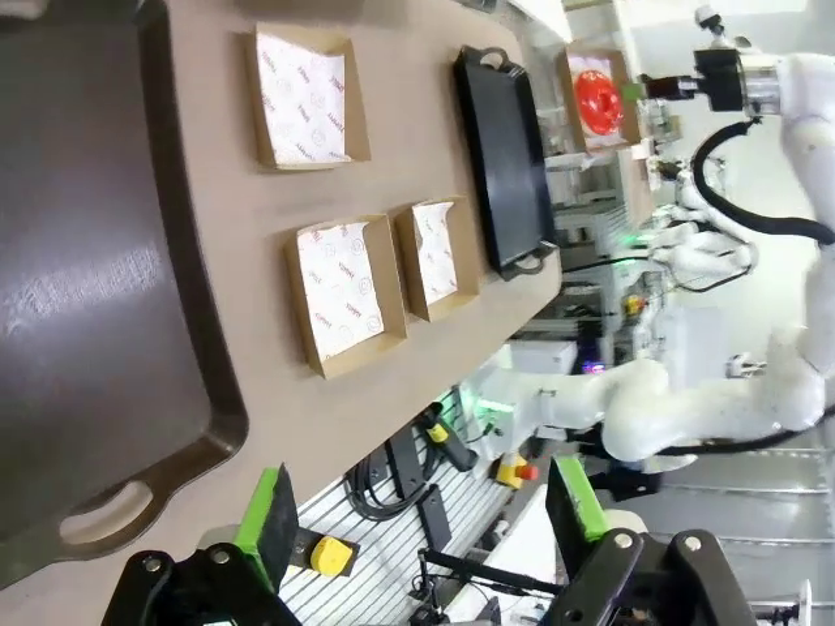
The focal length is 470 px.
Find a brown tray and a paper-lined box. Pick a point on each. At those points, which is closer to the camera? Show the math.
Brown tray: at (120, 394), depth: about 29.9 cm
Paper-lined box: at (436, 228), depth: about 63.0 cm
Comparison: 29.9 < 63.0
Closer to the camera: brown tray
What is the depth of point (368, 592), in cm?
72.6
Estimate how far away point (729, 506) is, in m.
3.222
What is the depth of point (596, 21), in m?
3.114
